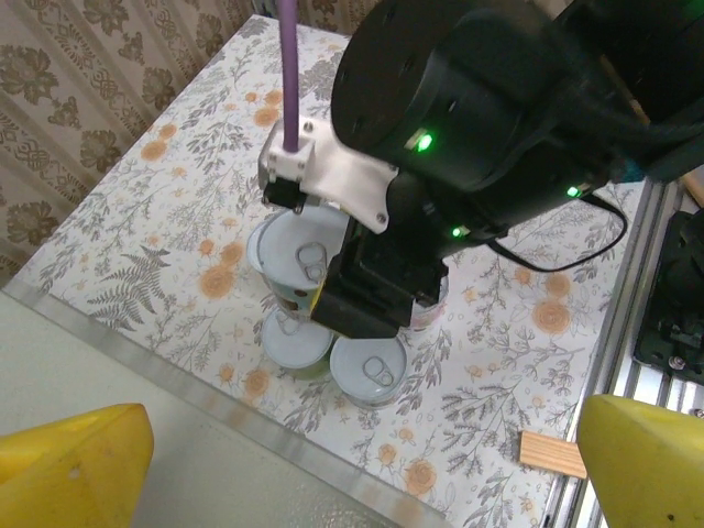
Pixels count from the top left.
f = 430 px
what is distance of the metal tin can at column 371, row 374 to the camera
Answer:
The metal tin can at column 371, row 374 has a depth from the camera of 411 millimetres.
